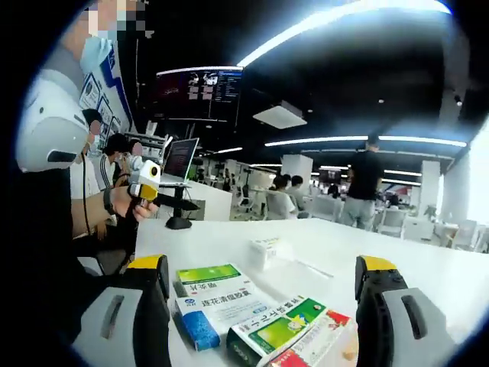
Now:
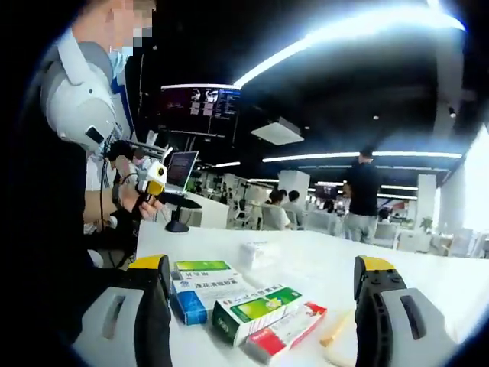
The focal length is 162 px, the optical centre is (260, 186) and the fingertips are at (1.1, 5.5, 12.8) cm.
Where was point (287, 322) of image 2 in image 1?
[310, 339]
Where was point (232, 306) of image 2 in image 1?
[250, 334]
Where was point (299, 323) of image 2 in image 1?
[322, 340]
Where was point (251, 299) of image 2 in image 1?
[271, 320]
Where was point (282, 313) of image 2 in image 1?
[305, 330]
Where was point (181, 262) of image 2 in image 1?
[184, 272]
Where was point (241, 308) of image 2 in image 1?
[260, 334]
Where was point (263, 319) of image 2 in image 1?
[286, 343]
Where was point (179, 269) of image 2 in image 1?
[182, 281]
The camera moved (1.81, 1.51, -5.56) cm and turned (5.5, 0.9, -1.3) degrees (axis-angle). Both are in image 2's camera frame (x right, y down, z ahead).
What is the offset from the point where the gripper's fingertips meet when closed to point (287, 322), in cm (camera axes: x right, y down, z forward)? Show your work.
In image 1: (310, 339)
Lens distortion: too large to triangulate
Depth: about 16.1 cm
Right of the camera: about 3.6 cm
Down from the camera: about 18.5 cm
Offset = (right, down, depth) - fingertips = (3.6, 18.5, 16.1) - (1.1, 5.5, 12.8) = (2.5, 13.0, 3.3) cm
Between the fingers? no
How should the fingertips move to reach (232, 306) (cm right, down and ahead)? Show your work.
In image 1: (250, 334)
Lens distortion: too large to triangulate
Depth: about 15.2 cm
Right of the camera: about -3.4 cm
Down from the camera: about 14.3 cm
Offset = (right, down, depth) - fingertips = (-3.4, 14.3, 15.2) - (1.1, 5.5, 12.8) = (-4.5, 8.8, 2.4) cm
Between the fingers? no
